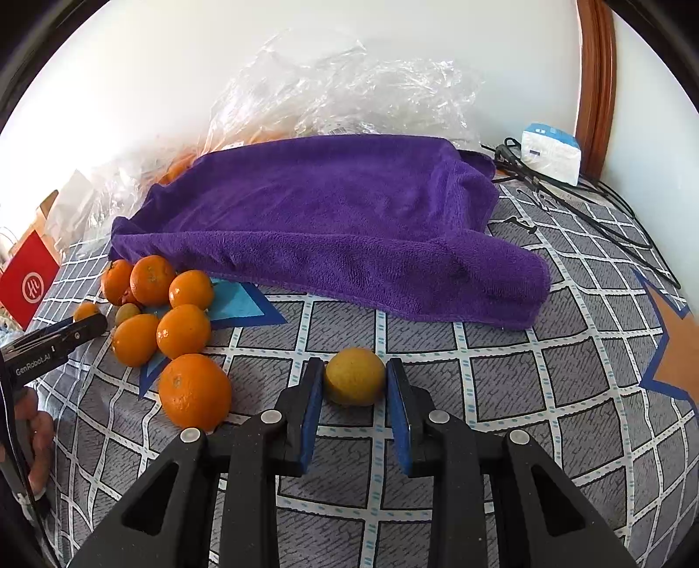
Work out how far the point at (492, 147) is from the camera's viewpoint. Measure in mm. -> Roughly 357mm.
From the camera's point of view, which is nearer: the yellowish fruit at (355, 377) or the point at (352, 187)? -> Going with the yellowish fruit at (355, 377).
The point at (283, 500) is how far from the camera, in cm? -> Depth: 8.7cm.
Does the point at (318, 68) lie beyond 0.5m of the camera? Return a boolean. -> False
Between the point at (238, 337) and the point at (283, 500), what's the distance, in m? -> approx 0.095m
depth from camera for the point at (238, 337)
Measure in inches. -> About 5.8in.
